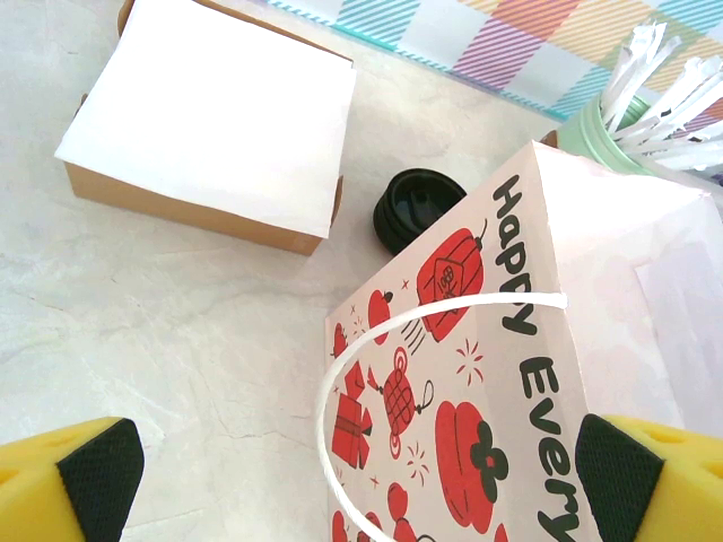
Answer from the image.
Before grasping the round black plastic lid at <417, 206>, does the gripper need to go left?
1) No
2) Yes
1
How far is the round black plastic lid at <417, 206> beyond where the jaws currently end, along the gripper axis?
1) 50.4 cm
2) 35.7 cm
2
